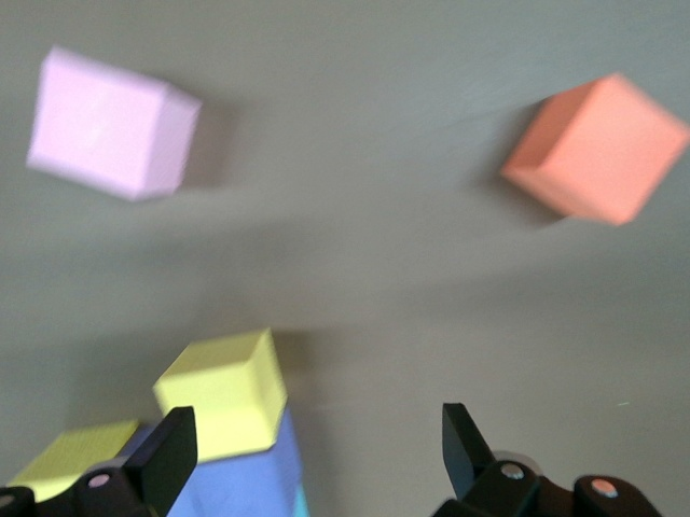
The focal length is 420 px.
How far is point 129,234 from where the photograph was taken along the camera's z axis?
0.297 metres

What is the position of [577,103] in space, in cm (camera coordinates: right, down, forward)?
(13.5, -9.2, 24.4)

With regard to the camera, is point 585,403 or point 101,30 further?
point 585,403

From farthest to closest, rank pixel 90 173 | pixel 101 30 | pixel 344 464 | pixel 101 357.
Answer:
pixel 344 464, pixel 101 357, pixel 101 30, pixel 90 173

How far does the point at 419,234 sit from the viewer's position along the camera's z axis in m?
0.301

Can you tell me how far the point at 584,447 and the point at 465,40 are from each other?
1.079 ft

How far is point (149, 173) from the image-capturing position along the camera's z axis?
0.237 meters

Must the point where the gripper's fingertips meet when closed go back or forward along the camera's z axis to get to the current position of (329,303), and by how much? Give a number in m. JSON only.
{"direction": "forward", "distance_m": 0.146}

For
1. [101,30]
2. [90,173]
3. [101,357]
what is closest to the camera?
[90,173]

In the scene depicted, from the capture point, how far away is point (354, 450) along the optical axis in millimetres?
336

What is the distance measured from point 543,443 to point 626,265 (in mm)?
156

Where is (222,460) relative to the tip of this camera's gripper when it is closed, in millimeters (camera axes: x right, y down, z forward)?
(-70, 70, 104)

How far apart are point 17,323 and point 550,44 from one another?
431mm

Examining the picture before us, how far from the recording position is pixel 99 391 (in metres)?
0.322

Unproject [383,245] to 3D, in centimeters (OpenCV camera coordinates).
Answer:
(2.6, -1.1, 30.2)

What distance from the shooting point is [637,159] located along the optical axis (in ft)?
0.779

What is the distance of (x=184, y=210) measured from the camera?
295 millimetres

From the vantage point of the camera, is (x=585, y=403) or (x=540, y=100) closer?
(x=540, y=100)

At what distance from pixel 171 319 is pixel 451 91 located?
0.258 meters

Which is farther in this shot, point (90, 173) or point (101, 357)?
point (101, 357)

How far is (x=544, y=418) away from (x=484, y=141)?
22.4 cm

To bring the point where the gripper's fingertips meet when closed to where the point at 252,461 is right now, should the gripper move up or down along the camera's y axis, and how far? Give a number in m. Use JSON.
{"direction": "down", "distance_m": 0.070}

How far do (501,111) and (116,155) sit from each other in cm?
24.5

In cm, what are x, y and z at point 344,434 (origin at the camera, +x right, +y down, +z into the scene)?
(-0.3, 14.0, 33.3)

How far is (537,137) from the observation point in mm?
270

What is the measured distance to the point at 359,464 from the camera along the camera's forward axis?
339mm

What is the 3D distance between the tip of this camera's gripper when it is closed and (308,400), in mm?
171
